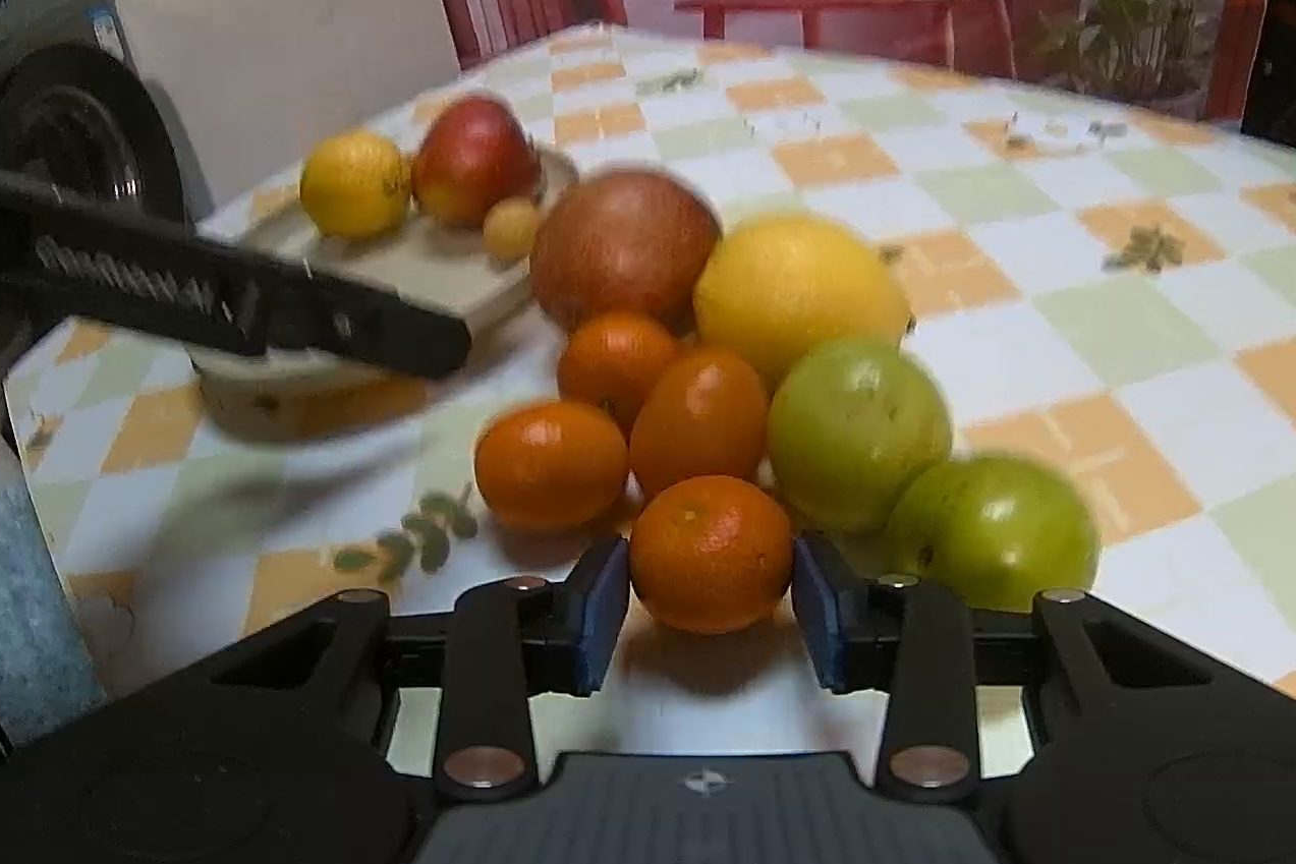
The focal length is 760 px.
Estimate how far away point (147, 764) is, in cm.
4.5
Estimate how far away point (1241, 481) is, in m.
0.180
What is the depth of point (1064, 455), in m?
0.201
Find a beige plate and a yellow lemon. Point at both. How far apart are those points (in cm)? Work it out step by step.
Beige plate: pixel (435, 267), depth ~ 32.1 cm
Yellow lemon: pixel (786, 285), depth ~ 20.4 cm
Difference in the image plane ~ 14.3 cm
Depth difference = 32.1 - 20.4 = 11.7 cm
Straight-line distance = sqrt(difference in the image plane**2 + depth difference**2) = sqrt(14.3**2 + 11.7**2) = 18.5 cm
